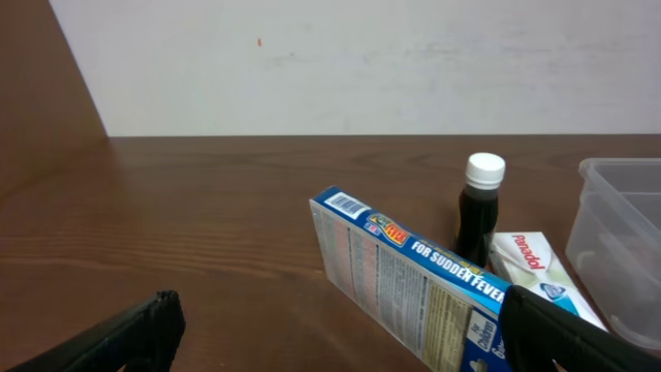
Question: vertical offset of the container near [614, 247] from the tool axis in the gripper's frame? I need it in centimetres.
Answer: 8.2 centimeters down

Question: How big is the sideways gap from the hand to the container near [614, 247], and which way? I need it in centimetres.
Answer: 21.6 centimeters right

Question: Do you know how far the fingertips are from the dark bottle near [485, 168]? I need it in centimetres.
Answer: 22.2 centimeters

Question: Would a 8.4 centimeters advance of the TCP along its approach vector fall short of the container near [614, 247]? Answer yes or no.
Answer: yes

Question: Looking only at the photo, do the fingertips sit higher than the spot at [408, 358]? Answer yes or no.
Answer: yes

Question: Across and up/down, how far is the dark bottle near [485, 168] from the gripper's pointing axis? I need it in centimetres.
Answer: 12.5 centimeters right, 3.5 centimeters down

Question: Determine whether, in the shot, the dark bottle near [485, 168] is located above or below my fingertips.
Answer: above

